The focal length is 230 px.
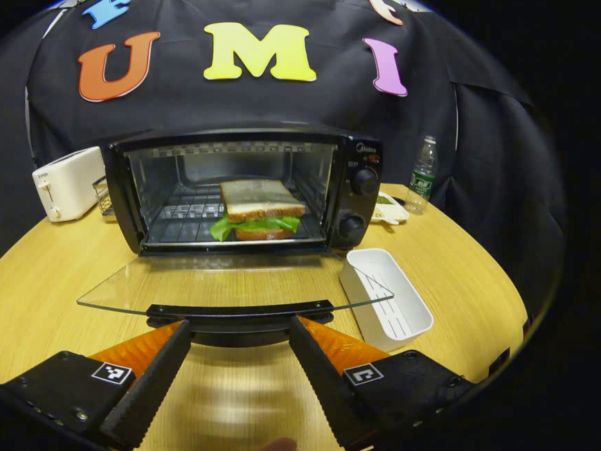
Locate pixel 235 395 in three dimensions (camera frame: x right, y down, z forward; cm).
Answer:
(-4.5, 17.6, 13.8)

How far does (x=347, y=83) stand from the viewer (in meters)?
0.579

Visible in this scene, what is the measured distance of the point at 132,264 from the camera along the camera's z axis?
10.18 inches

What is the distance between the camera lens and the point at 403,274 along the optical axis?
254mm

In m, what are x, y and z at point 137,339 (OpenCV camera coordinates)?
(-0.085, 0.075, 0.082)

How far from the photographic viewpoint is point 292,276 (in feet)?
0.997

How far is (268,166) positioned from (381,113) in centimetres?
50.6

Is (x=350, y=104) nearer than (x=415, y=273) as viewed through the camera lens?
No

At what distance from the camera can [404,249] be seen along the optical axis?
38.0cm

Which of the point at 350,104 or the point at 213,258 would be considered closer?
the point at 213,258

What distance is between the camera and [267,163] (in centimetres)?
47.9

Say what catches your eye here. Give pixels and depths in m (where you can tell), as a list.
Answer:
- white rectangular tray (406, 317): 0.234 m
- white toaster (68, 183): 0.267 m
- black electric oven (247, 188): 0.329 m
- clear water bottle (422, 174)

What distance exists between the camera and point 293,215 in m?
0.292

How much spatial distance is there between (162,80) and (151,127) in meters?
0.179

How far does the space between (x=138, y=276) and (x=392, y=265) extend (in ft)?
1.162

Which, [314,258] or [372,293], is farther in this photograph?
[314,258]

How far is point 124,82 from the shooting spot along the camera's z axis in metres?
0.366

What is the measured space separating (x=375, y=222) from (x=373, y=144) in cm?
24.2
